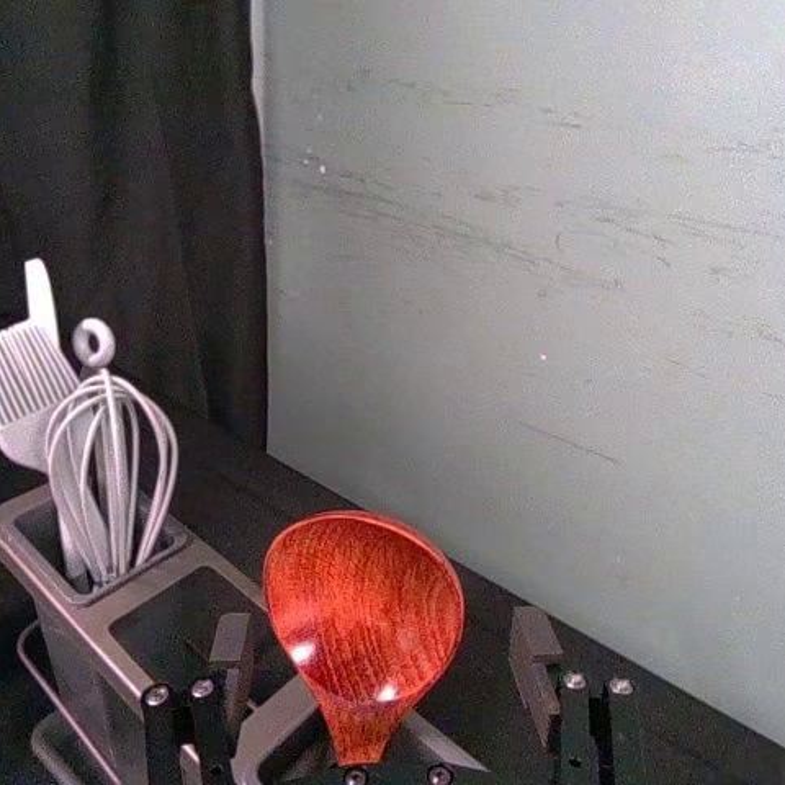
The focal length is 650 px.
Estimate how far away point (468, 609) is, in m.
0.456
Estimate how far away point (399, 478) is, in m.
0.925
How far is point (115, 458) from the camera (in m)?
0.228
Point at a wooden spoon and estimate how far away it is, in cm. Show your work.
Position in the image: (365, 605)
Edge pixels: (321, 513), (414, 703)
Size in pixels = √((414 − 321)² + (703 − 513)²) = 212 px
Physical size ≈ 6.5 cm
Distance = focal length × physical size ÷ size in pixels = 650 × 6.5 ÷ 212 = 19.9 cm
